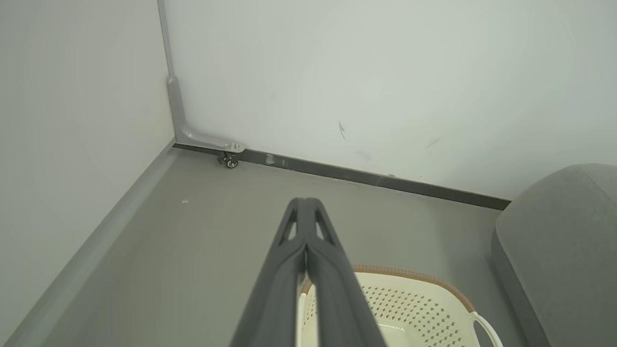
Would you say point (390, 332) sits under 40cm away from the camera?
no

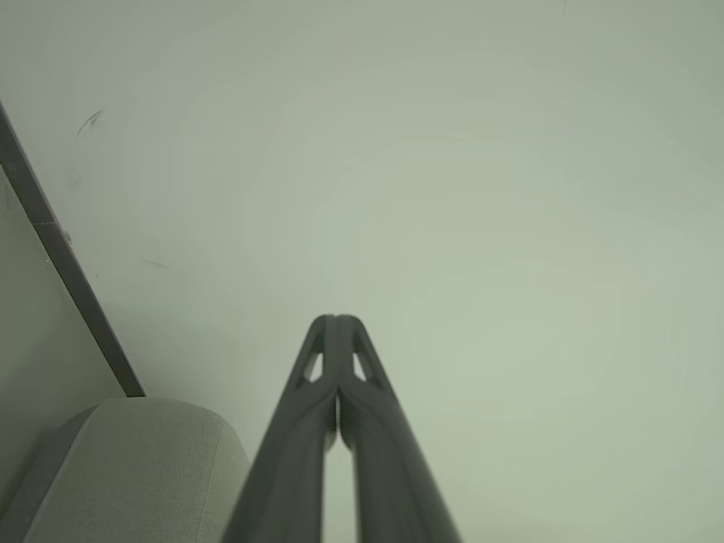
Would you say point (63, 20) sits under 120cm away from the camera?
yes

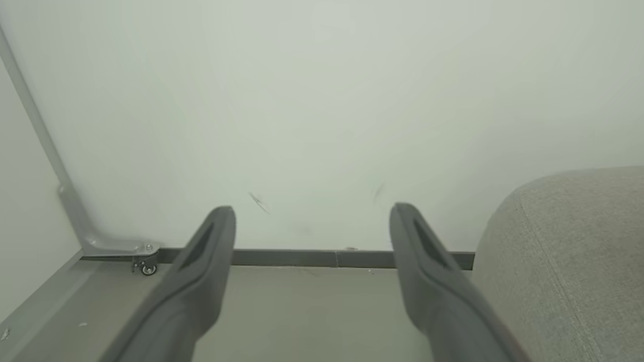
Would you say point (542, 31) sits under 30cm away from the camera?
no

